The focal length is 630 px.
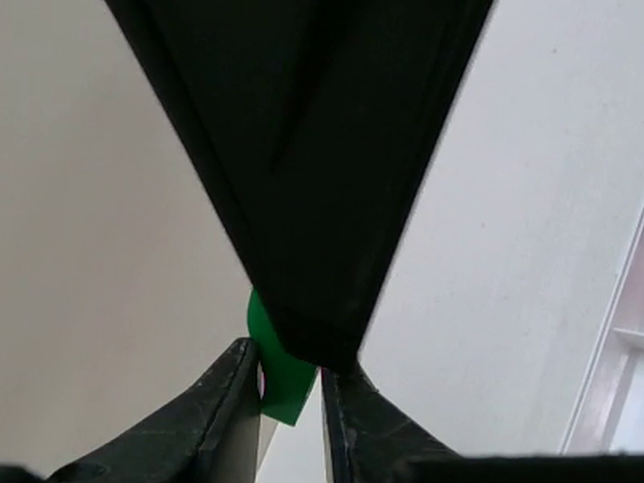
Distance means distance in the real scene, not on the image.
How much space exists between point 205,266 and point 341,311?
0.457m

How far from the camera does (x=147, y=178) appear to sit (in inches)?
20.18

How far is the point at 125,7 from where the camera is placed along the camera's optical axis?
9.2 centimetres

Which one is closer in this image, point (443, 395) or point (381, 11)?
point (381, 11)

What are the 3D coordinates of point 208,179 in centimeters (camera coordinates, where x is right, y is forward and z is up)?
(-1.8, 10.1, 1.0)

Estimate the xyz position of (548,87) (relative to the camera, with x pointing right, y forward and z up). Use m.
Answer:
(0.198, 0.557, 0.134)

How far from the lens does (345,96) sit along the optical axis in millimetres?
96

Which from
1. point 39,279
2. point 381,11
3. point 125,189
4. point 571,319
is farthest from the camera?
point 125,189

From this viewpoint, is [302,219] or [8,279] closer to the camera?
[302,219]

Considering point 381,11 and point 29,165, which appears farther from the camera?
point 29,165

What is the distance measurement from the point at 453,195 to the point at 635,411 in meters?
0.264

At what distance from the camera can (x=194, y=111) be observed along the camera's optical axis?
98mm

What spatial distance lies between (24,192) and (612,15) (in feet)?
1.623

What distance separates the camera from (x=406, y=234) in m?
0.602

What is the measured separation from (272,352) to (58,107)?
402 mm

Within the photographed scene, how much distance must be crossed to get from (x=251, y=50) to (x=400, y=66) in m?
0.023

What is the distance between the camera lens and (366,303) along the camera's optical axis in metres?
0.104

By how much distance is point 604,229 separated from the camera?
45.0cm

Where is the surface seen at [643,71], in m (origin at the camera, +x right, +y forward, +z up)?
(0.246, 0.490, 0.130)

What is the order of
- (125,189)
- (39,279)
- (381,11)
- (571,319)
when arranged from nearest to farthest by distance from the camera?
(381,11) → (571,319) → (39,279) → (125,189)

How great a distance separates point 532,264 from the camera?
480mm

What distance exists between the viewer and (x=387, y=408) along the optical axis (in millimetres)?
96

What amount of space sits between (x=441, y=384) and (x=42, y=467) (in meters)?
0.319
